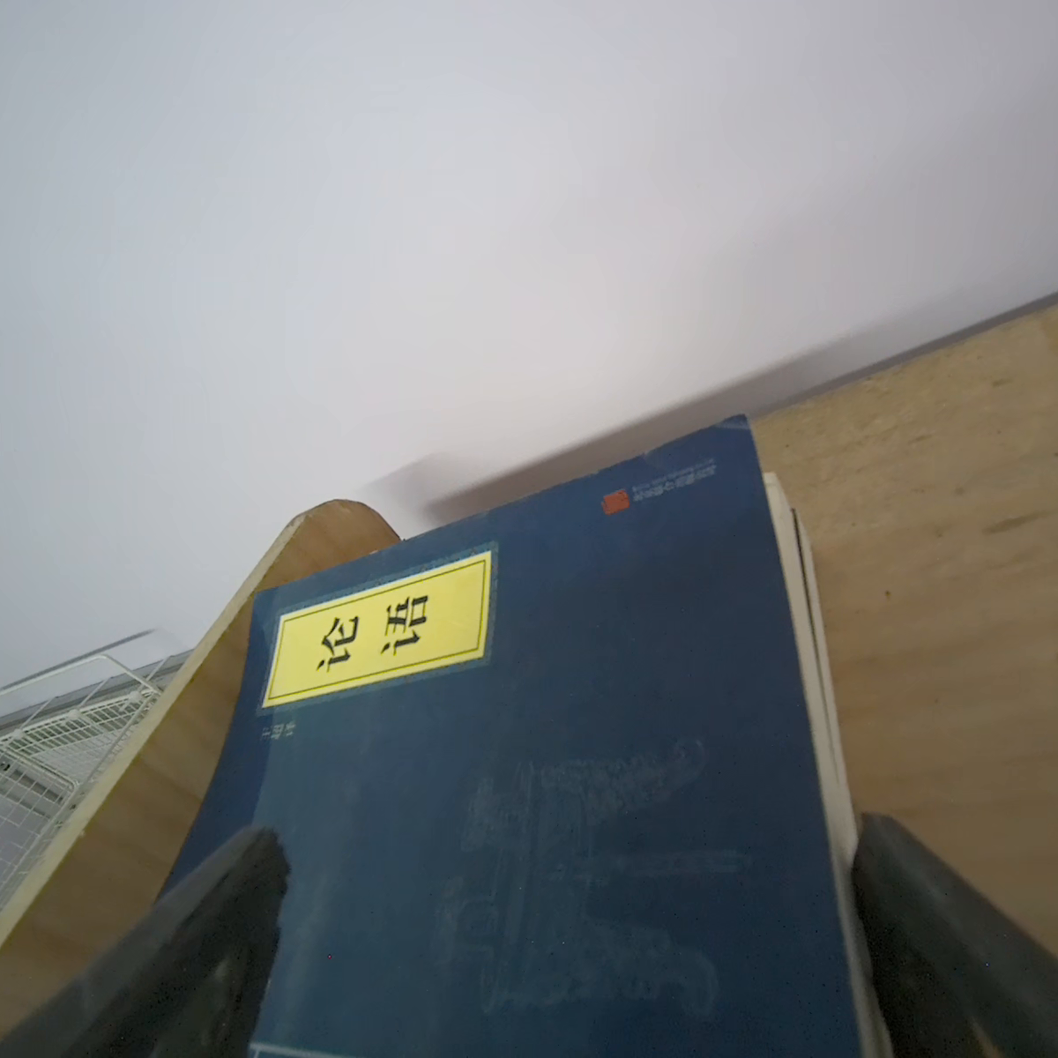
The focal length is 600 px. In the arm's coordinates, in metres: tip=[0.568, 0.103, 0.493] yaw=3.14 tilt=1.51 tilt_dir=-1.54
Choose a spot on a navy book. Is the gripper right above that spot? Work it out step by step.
Navy book: at (529, 751)
Going straight down, the gripper lands at: (664, 976)
Offset right in the image ≈ -0.012 m
Offset up in the image ≈ 0.032 m
Image right, in the arm's axes = (cos(yaw), sin(yaw)) = (cos(3.14), sin(3.14)) = (-1.000, 0.002)
Image up, in the arm's axes = (-sin(yaw), cos(yaw)) = (-0.002, -1.000)
Move = offset right × image right + offset up × image up = -0.012 × (-1.000, 0.002) + 0.032 × (-0.002, -1.000) = (0.012, -0.032) m
Target = tip + move = (0.568, 0.103) + (0.012, -0.032) = (0.580, 0.071) m
Distance to move = √(0.012² + (-0.032)²) = 0.034 m
Lined up (within 0.02 m)? 0.034 ≥ 0.02, so no
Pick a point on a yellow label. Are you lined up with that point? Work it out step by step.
Yellow label: at (412, 626)
Going straight down, the gripper lands at: (664, 976)
Offset right in the image ≈ -0.046 m
Offset up in the image ≈ 0.078 m
Image right, in the arm's axes = (cos(yaw), sin(yaw)) = (cos(3.14), sin(3.14)) = (-1.000, 0.002)
Image up, in the arm's axes = (-sin(yaw), cos(yaw)) = (-0.002, -1.000)
Move = offset right × image right + offset up × image up = -0.046 × (-1.000, 0.002) + 0.078 × (-0.002, -1.000) = (0.046, -0.078) m
Target = tip + move = (0.568, 0.103) + (0.046, -0.078) = (0.614, 0.025) m
Distance to move = √(0.046² + (-0.078)²) = 0.091 m
Lined up (within 0.02 m)? 0.091 ≥ 0.02, so no
